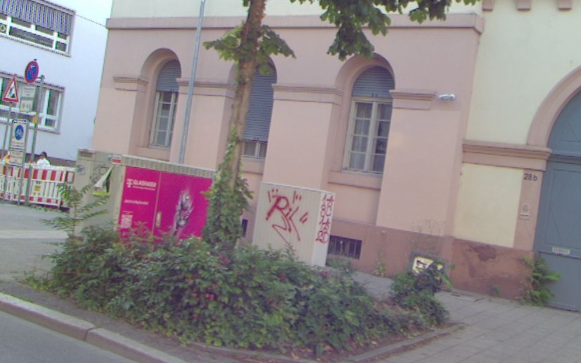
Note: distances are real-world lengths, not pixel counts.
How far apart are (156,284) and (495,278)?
6.78 m

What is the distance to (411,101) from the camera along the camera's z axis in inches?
486

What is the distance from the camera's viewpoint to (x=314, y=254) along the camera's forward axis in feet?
32.9

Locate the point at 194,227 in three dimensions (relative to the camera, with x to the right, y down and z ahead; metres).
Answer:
(-1.30, 0.61, 9.66)

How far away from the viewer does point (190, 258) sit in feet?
21.8

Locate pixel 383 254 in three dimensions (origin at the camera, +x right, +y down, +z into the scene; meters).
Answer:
(1.66, 1.26, 12.30)

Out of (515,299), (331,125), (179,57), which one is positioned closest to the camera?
(515,299)

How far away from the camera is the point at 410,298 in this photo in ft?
29.5

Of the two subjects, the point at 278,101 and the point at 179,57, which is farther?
the point at 179,57

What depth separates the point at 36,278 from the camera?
821 cm

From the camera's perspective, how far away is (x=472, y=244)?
11.9 m

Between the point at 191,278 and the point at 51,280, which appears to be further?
the point at 51,280

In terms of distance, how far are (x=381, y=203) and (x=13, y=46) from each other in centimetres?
1976

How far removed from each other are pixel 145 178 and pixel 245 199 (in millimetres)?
1845

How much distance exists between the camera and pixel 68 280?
7779mm

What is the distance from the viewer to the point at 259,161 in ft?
48.5

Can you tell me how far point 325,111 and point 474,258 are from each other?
393cm

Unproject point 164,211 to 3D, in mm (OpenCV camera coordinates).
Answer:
(-1627, 371, 9187)

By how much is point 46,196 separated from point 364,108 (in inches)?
357

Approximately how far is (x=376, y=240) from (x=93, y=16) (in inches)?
848

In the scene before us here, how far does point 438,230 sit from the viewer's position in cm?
1185

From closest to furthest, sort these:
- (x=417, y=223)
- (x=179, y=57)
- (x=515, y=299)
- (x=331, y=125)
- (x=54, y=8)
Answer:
(x=515, y=299) → (x=417, y=223) → (x=331, y=125) → (x=179, y=57) → (x=54, y=8)

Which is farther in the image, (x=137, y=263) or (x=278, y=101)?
(x=278, y=101)
